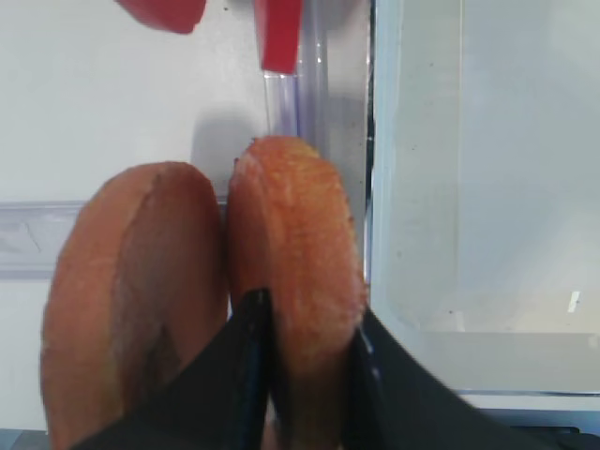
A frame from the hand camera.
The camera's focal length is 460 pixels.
Give me the direct distance from the surface at (x=120, y=348) to the surface at (x=522, y=137). Roughly is fine. I get 0.14m.
Is the surface at (x=120, y=348) more remote from the camera than the surface at (x=258, y=122)? No
Give an estimate of the distance between the surface at (x=201, y=65) and the surface at (x=540, y=298). Roughly is fine. It comes to 0.16m.
How far is it from the surface at (x=309, y=174) over to the surface at (x=471, y=397)? Roughly is fine. About 0.16m, straight-line.
Estimate the camera's range to the surface at (x=540, y=298). Roughly is fine. It's roughly 0.18m from the lens.
Camera-wise, the surface at (x=471, y=397) or the surface at (x=201, y=65), which is closer? It's the surface at (x=201, y=65).
How much farther away does the surface at (x=522, y=137) sit than the surface at (x=309, y=174)? Roughly is fine. Around 0.06m deeper.
